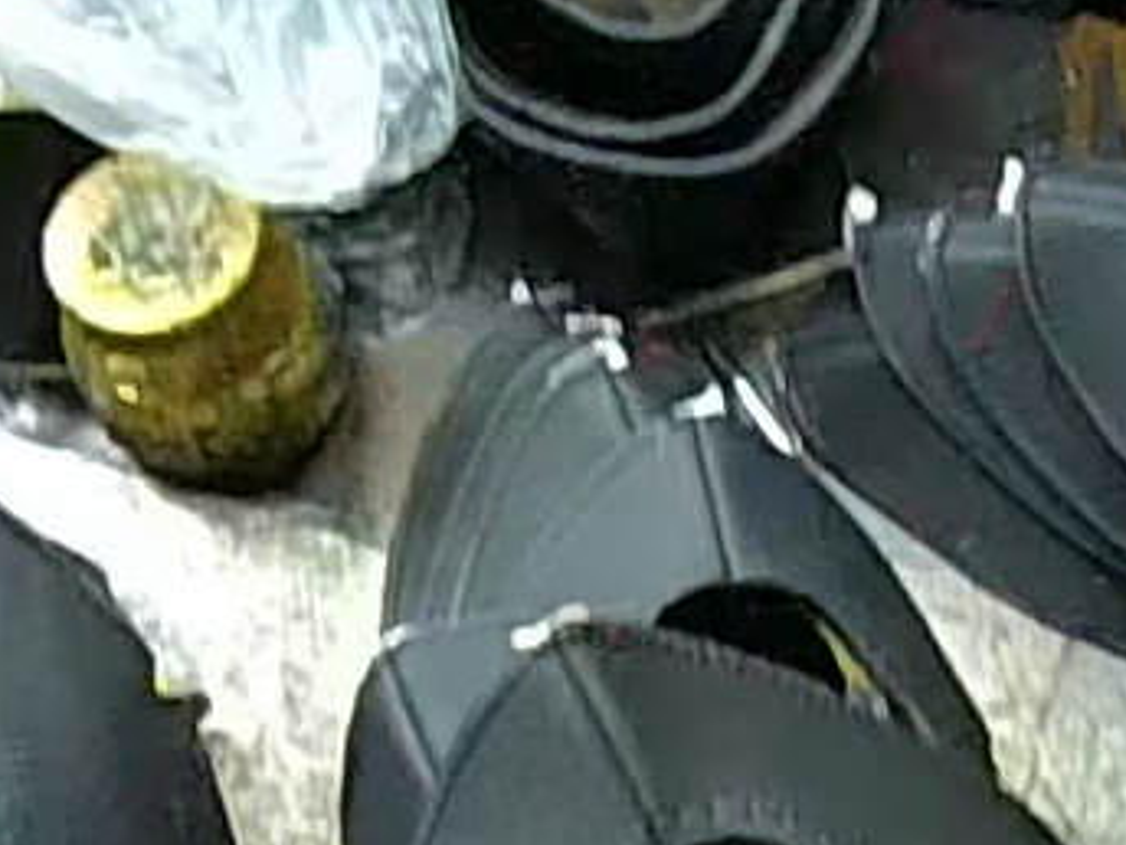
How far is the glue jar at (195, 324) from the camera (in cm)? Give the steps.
Edge pixels: (180, 166), (180, 486)
Actual span: about 8.5 cm
Apparent span = 486 - 166 = 320 px
Focal length: about 1920 px
Distance = focal length * actual span / apparent span = 1920 * 8.5 / 320 = 51.0 cm
